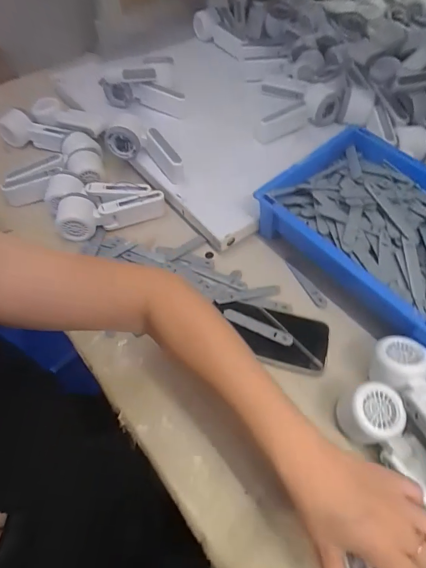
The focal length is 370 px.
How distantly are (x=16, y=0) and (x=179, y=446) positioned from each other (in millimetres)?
1290

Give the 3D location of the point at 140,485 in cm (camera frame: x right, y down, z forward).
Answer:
(-9.9, 27.4, 50.0)

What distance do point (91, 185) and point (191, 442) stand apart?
16.26 inches

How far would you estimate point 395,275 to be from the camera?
1.532 feet

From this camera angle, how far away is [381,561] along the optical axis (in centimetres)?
25.8

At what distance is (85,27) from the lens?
2.964 feet

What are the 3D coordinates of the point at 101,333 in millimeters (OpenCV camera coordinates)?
(-147, 66, 482)

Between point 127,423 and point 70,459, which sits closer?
point 127,423

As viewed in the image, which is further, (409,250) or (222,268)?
(222,268)

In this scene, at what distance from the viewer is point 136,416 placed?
43.4cm

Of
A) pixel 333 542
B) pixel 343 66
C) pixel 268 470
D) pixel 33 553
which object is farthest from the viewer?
pixel 343 66

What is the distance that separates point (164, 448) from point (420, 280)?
14.52 inches

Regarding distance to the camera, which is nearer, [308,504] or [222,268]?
[308,504]

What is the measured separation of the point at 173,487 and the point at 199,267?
11.31 inches

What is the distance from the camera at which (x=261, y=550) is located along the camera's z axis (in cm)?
35.9

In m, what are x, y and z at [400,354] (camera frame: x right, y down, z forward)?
(0.208, 0.078, 0.407)

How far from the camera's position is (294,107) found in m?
0.659

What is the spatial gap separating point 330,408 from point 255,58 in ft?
2.267

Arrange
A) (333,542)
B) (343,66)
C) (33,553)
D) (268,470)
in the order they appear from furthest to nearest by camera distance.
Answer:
(343,66) > (33,553) > (268,470) > (333,542)

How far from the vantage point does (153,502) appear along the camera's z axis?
1.620 ft

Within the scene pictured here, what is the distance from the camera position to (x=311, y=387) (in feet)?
1.441

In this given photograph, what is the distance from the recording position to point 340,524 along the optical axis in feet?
0.885

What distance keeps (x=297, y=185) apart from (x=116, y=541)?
539mm
